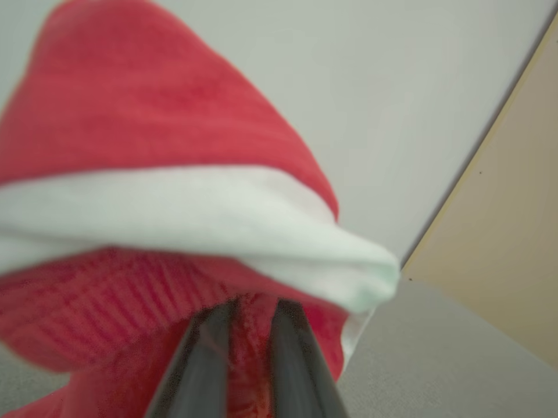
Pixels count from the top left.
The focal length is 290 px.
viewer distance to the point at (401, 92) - 60cm
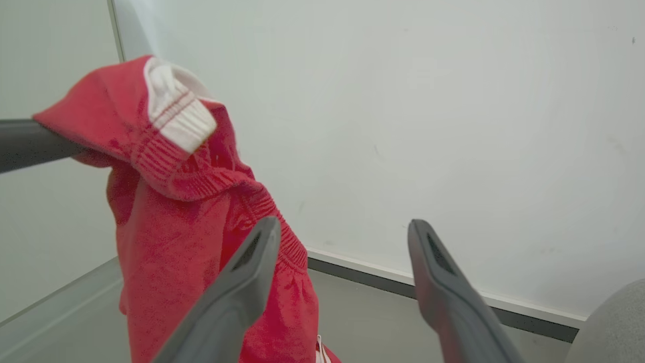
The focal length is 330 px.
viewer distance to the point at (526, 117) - 55cm
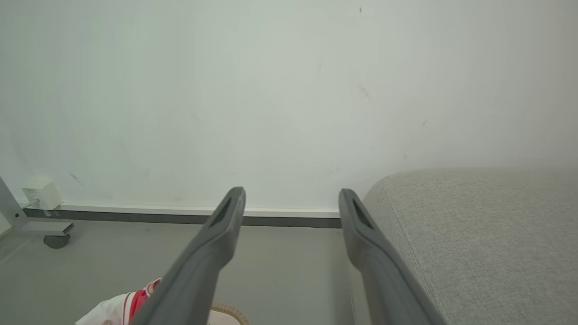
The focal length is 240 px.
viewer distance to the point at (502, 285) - 19cm
